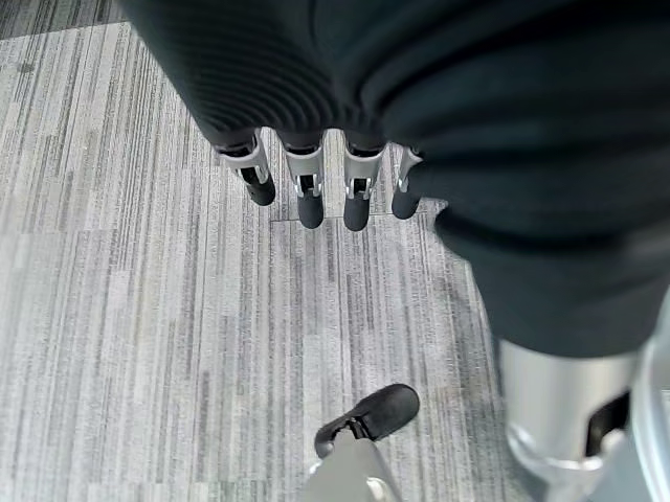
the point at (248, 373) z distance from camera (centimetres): 55.6
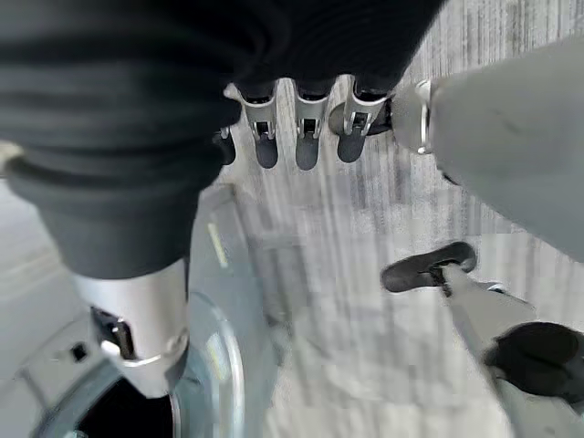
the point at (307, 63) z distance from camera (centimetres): 7.0
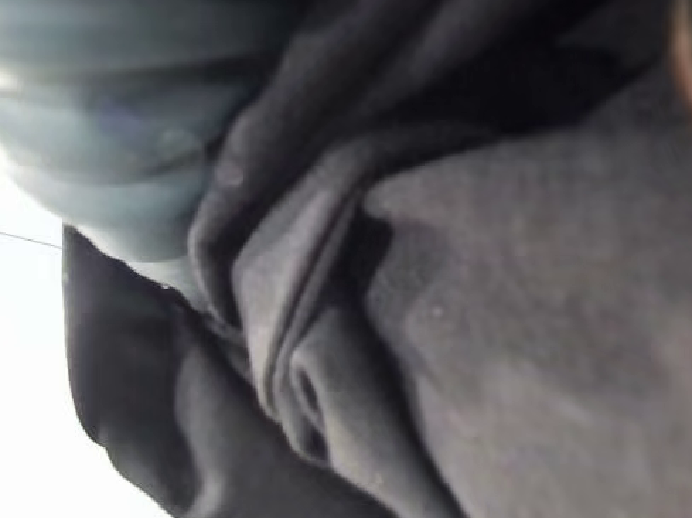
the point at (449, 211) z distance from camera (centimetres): 6.4
